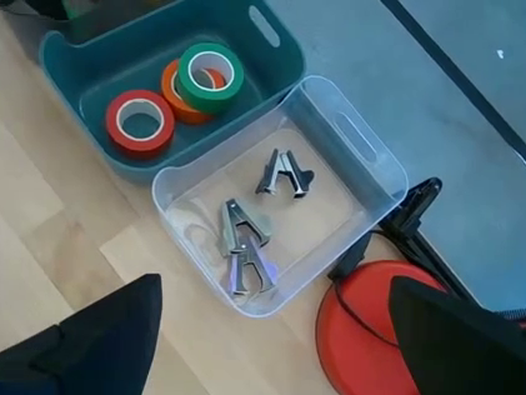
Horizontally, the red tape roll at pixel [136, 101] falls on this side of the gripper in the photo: left
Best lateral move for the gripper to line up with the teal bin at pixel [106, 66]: left.
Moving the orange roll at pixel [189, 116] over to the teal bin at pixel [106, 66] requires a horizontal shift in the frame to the left.
